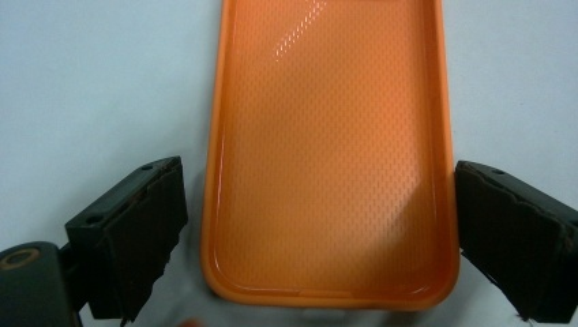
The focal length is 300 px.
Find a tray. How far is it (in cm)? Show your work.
Pixel: (330, 235)
Opposite edges: (209, 155), (450, 155)
Size in the image = 450 - 209 = 241 px
True size ≈ 7.1 cm
Depth = focal length · true size / size in the image = 300 · 7.1 / 241 = 8.8 cm
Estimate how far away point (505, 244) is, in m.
0.07
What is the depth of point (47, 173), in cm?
10.0
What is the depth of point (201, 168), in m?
0.10
